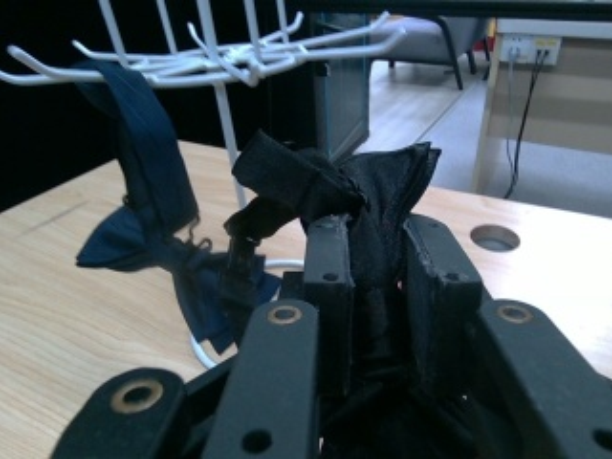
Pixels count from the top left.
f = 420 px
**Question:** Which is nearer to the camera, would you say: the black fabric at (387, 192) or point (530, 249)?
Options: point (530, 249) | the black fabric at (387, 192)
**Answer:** the black fabric at (387, 192)

